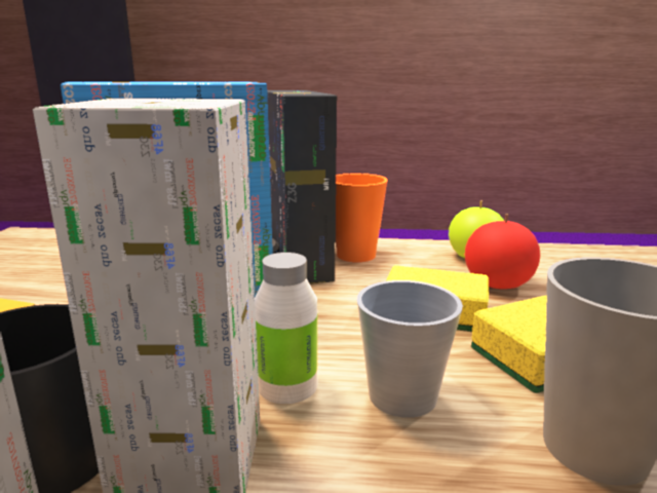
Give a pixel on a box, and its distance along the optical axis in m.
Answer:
(159, 286), 0.222 m

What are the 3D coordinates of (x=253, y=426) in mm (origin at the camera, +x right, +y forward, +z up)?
(-46, 303, -110)

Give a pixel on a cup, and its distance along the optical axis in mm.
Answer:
[602, 368], 259 mm

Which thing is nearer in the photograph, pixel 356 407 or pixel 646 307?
pixel 646 307

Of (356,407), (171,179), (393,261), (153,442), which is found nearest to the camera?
(171,179)

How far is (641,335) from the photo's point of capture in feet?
0.80

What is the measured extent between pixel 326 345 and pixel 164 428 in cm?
19.8

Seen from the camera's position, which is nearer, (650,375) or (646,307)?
(650,375)

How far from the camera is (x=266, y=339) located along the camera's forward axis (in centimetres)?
34.0

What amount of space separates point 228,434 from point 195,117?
15.4 cm

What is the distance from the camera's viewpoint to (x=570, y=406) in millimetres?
282

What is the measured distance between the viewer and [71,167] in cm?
20.5

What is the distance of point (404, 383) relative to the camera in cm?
32.6

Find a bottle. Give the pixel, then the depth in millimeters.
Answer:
[285,330], 334 millimeters

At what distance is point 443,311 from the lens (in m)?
0.35

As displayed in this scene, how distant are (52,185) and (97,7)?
8.923 ft

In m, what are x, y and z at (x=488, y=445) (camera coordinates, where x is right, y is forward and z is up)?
(0.101, 0.315, -0.126)

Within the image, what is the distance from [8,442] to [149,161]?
12.6 cm

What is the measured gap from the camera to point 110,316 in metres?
0.23

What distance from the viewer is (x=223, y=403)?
0.24 metres
